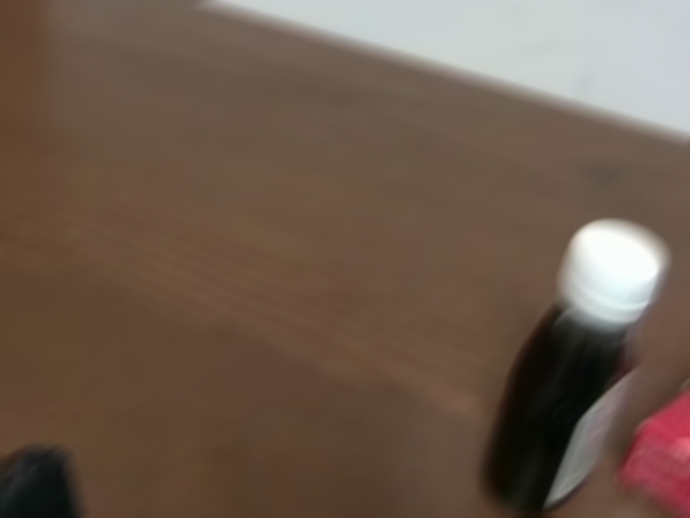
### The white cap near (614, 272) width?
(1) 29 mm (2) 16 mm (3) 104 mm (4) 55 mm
1

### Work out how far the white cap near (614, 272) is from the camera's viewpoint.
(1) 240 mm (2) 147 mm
1

